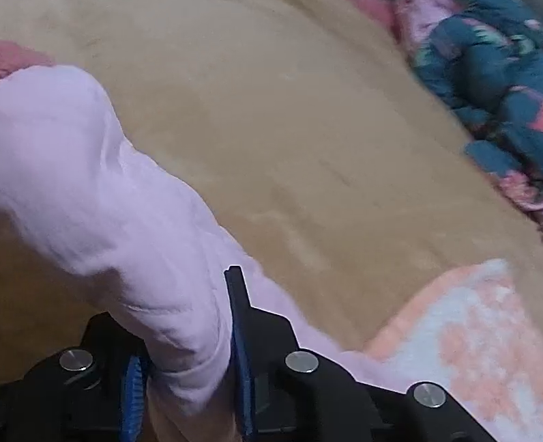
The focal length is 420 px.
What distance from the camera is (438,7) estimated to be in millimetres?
1224

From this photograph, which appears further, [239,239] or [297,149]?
[297,149]

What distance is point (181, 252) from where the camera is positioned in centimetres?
7.7

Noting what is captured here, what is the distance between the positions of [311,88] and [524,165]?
657 millimetres

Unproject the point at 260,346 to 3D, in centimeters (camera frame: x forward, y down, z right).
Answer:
(8.5, 2.6, -0.2)

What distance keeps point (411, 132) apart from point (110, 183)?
2.522 feet

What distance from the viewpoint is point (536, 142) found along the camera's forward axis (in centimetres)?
88.1

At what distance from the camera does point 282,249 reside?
35.0cm

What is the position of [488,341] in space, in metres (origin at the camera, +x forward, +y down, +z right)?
(0.443, 0.146, 0.264)

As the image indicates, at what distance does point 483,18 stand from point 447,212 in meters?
0.93

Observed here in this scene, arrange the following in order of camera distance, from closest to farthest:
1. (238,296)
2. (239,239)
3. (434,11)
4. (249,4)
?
(238,296) < (239,239) < (249,4) < (434,11)

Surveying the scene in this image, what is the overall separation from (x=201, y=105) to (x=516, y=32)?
3.910 ft

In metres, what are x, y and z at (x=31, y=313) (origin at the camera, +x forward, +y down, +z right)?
(0.200, 0.054, -0.129)

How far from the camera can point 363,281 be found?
1.270 feet

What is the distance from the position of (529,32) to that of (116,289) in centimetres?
145.4

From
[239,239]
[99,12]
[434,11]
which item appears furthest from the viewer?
[434,11]

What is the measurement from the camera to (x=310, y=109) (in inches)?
22.33

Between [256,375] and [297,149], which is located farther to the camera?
[297,149]

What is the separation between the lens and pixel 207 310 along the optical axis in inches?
3.10

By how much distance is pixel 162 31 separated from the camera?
490mm

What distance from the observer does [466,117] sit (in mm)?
1065

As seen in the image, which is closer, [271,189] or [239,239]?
[239,239]

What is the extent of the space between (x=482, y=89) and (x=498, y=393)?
91.4 centimetres
